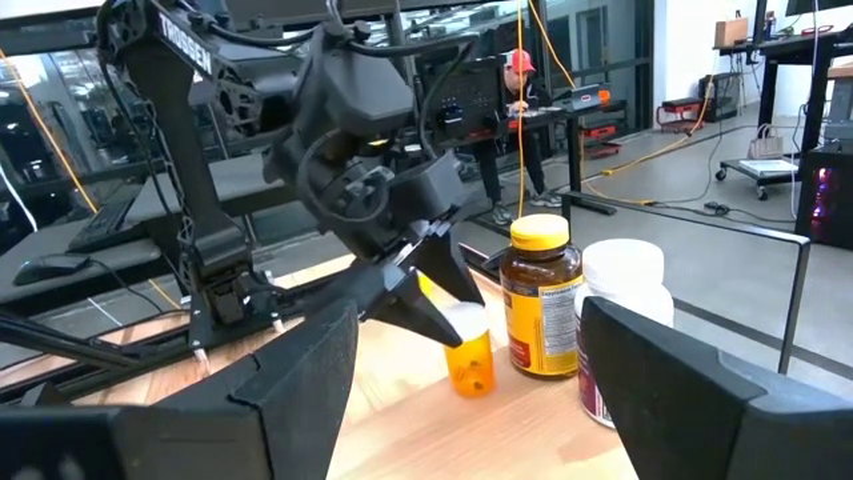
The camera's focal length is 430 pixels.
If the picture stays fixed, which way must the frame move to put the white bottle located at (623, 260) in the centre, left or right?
Right

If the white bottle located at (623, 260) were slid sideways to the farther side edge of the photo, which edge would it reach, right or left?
Left

